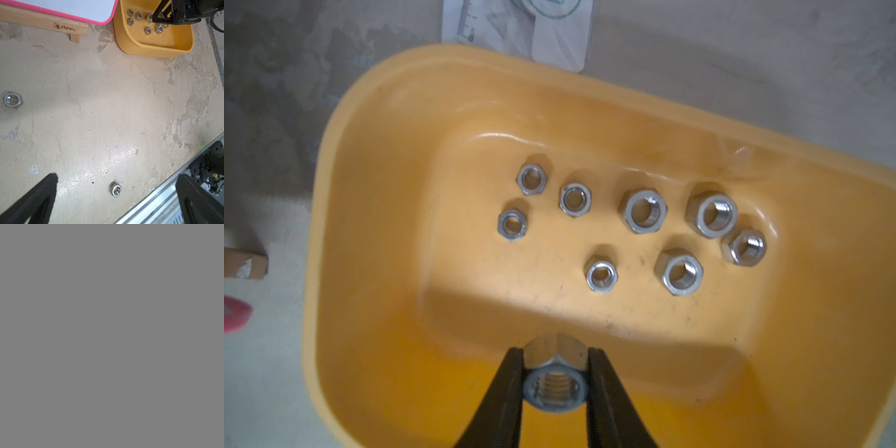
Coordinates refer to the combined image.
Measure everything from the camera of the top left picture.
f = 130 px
The move that takes the tool tip to the wooden stand at column 61, row 25, in its own frame, is 10 centimeters to the left, 11 centimeters up and 19 centimeters forward.
